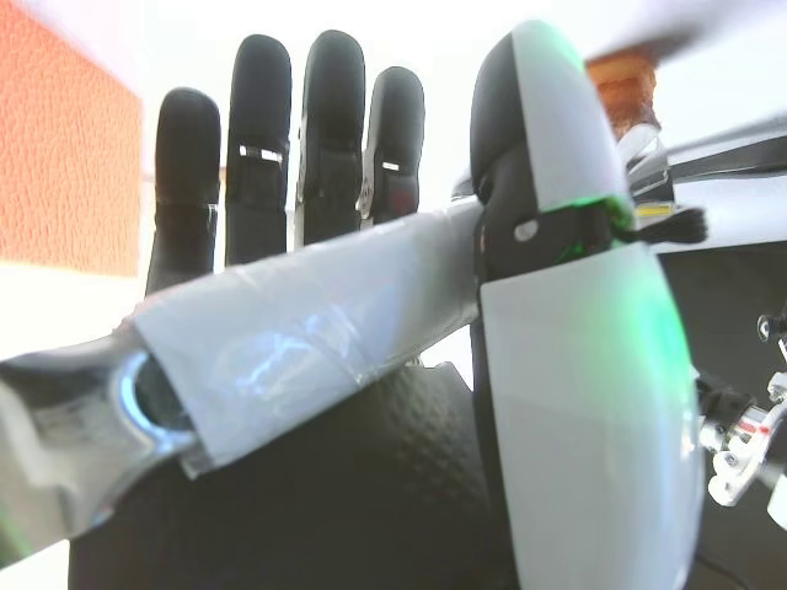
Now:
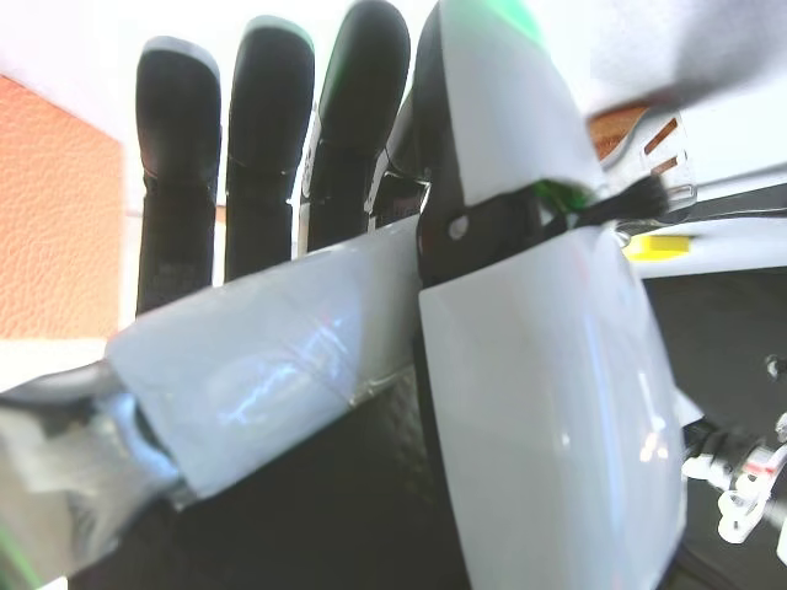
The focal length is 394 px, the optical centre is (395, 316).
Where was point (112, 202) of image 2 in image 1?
[132, 153]
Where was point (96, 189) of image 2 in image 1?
[118, 139]
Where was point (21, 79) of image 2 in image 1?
[56, 29]
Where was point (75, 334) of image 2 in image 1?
[100, 271]
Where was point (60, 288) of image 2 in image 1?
[88, 226]
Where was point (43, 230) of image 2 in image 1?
[73, 171]
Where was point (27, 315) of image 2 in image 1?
[60, 246]
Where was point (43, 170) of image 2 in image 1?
[73, 115]
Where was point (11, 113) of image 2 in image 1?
[46, 60]
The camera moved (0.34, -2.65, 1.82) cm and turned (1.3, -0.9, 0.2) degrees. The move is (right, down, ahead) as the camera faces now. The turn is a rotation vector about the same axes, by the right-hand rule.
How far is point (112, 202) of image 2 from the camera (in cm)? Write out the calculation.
Match in image 1: (132, 153)
Lens distortion: too large to triangulate
Depth by eye: about 19.8 cm
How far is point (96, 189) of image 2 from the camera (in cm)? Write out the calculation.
Match in image 1: (118, 139)
Lens distortion: too large to triangulate
Depth by eye: about 18.7 cm
